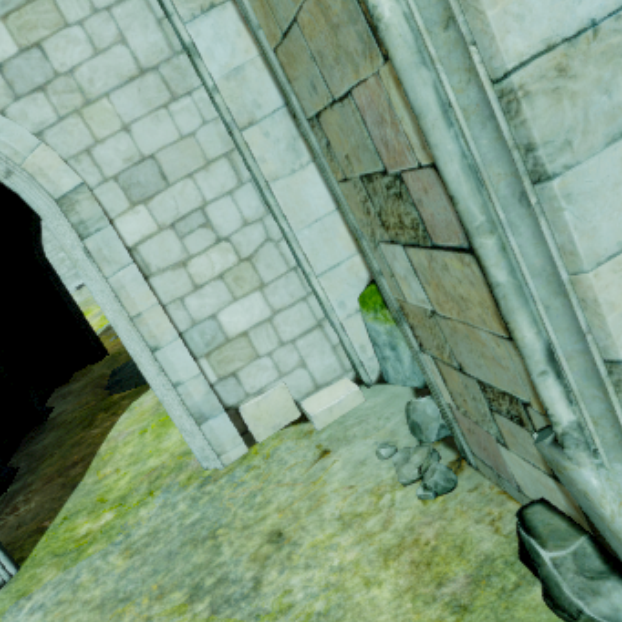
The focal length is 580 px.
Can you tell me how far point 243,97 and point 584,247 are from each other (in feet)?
13.5

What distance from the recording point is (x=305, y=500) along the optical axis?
4845mm

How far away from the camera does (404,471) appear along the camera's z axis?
14.5ft

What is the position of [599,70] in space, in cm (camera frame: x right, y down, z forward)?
(89, -75, 197)

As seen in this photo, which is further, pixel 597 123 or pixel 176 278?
pixel 176 278

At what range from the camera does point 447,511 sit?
154 inches

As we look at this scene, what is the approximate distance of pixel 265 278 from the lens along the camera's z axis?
609 centimetres

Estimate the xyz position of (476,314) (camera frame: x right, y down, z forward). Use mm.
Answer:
(746, 25, 2772)

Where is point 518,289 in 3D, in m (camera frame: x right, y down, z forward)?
(0.74, -0.07, 2.22)

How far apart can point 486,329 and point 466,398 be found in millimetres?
939

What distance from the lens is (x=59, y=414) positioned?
12.5m

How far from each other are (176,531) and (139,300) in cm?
230

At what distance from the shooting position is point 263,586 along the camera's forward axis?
406 cm

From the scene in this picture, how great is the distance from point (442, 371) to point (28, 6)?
4824 millimetres

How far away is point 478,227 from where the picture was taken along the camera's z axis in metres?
2.15

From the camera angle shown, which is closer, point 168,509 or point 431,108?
point 431,108

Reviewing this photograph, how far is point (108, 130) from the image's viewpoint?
5495 mm

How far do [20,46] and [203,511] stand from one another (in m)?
4.67

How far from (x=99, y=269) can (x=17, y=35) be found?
2.21 metres

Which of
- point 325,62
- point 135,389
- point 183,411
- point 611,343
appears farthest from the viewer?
point 135,389

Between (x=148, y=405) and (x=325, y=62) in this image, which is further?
(x=148, y=405)

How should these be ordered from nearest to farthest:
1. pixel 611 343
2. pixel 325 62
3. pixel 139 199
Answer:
pixel 611 343
pixel 325 62
pixel 139 199

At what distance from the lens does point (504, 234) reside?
86.4 inches
